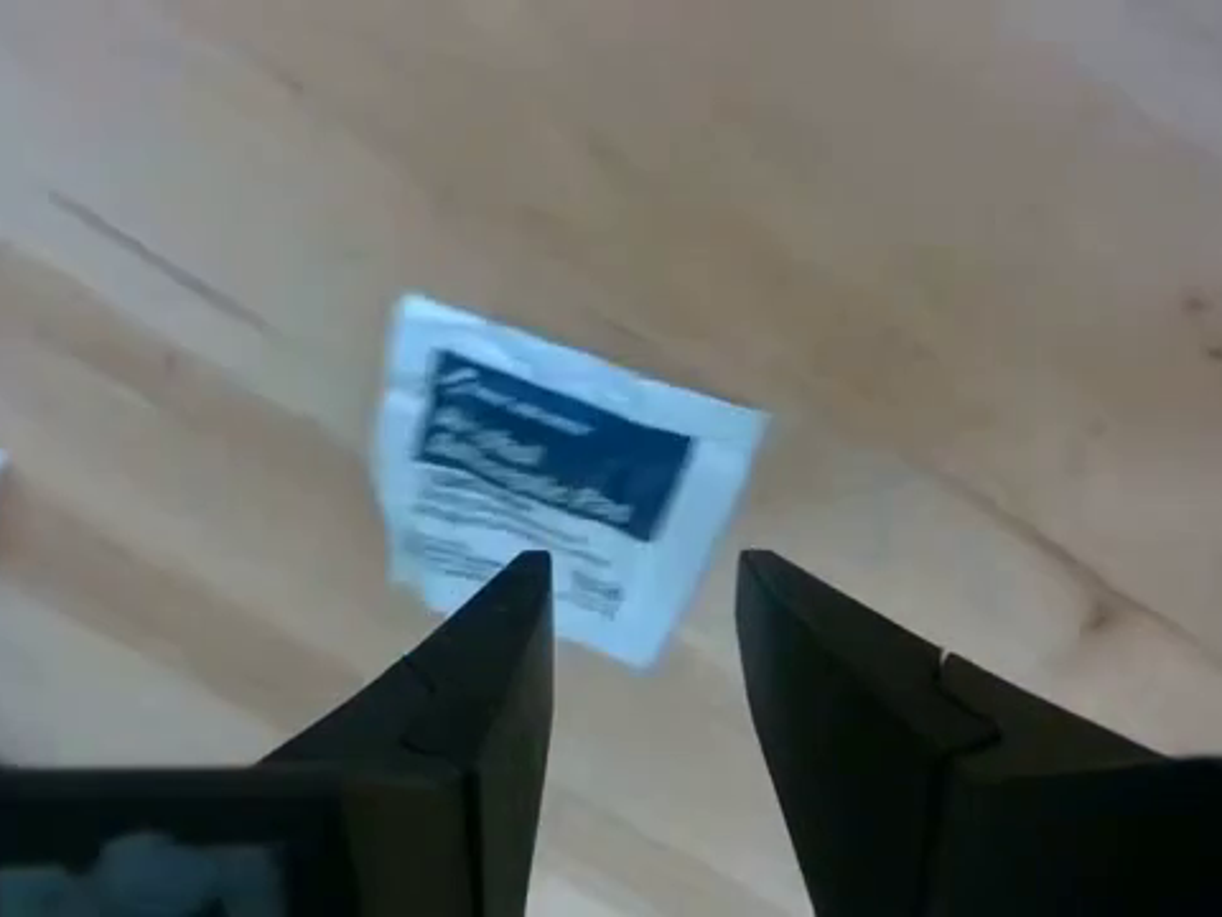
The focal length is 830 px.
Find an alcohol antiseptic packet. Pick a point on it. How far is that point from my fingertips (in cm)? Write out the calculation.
Where the fingertips would meet: at (667, 600), depth ≈ 10.9 cm
Alcohol antiseptic packet: at (551, 454), depth ≈ 12.2 cm
Ahead = object depth − fingertip depth = 12.2 − 10.9 = 1.3 cm
Right of the fingertips ≈ -1.6 cm
Down from the fingertips ≈ -1.9 cm
Total distance = √(ahead² + right² + down²) = √(1.3² + (-1.6)² + (-1.9)²) = 2.8 cm
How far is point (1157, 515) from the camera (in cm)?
10.9
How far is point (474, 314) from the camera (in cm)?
11.4
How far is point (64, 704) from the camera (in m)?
0.182
